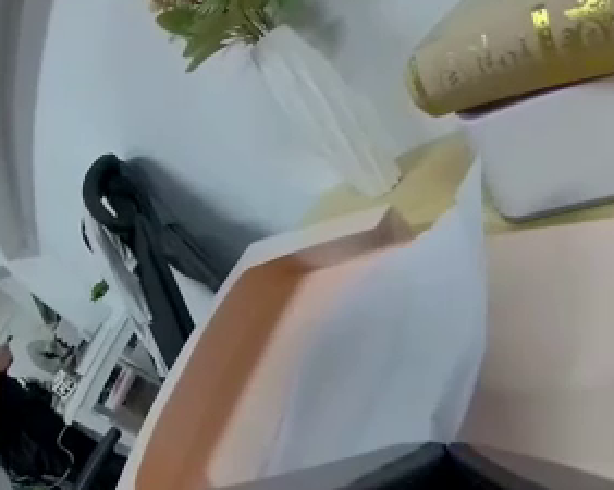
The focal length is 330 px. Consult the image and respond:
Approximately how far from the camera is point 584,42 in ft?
0.328

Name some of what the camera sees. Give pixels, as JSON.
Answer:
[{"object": "paper", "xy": [384, 336]}]

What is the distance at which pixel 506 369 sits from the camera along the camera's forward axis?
14.2 cm

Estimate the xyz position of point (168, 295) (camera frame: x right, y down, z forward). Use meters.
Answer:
(-0.247, 0.083, 0.613)

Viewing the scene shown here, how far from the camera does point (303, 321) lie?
1.017 feet

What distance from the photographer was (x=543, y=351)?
13.1 cm

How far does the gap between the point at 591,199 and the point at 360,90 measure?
32.9cm

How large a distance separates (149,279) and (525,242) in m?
0.672

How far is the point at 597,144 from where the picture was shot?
0.133 m

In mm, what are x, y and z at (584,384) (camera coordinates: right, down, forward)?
(121, 64, 104)

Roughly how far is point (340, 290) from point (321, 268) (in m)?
0.044

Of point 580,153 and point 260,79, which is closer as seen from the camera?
point 580,153

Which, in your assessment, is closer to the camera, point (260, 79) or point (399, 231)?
point (399, 231)

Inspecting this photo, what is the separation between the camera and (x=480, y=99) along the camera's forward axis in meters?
0.163

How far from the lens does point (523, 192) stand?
18.3 cm

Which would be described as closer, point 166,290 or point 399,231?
point 399,231

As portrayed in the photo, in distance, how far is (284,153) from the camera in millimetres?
563

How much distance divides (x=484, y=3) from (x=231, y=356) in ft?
1.210
